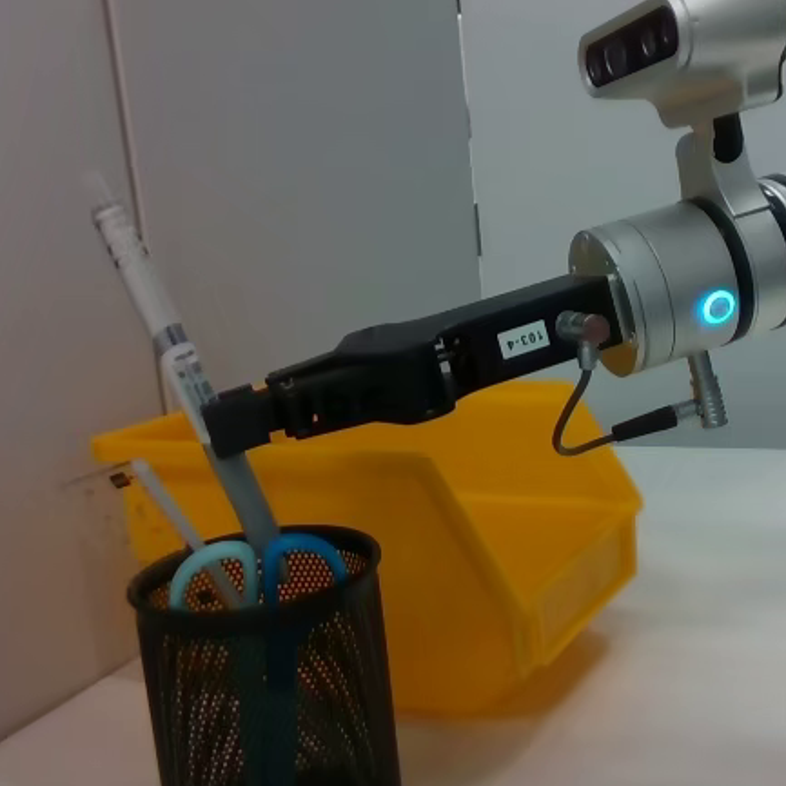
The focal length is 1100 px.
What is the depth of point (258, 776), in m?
0.353
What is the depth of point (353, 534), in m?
0.405
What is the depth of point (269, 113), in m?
0.673
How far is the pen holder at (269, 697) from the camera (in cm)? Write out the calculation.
True span ≈ 7.8 cm
Opposite edges: (147, 685), (387, 663)
Span in pixels = √((387 - 147)² + (685 - 663)²) = 241 px
Depth = focal length × true span / span in pixels = 1100 × 7.8 / 241 = 35.6 cm
